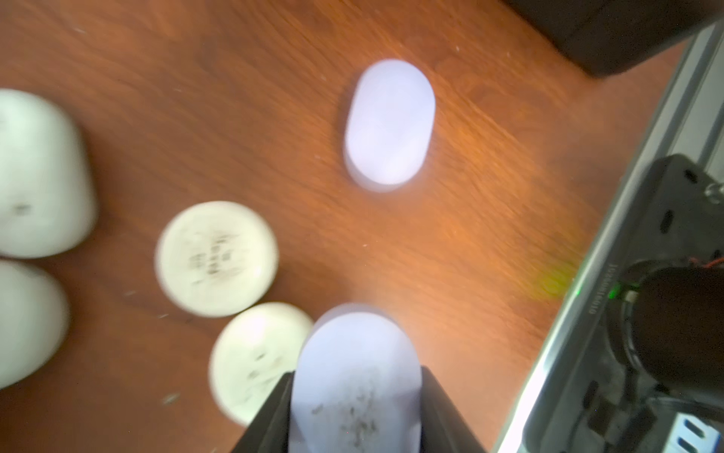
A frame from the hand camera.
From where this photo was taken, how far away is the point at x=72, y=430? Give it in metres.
0.118 m
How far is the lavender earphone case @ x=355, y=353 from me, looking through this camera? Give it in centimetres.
7.8 cm
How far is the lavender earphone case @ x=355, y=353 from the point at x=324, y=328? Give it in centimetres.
1.2 cm
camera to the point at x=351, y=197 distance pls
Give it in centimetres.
14.3 cm
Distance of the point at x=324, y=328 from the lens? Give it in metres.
0.080 m
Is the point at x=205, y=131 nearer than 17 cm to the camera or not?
yes
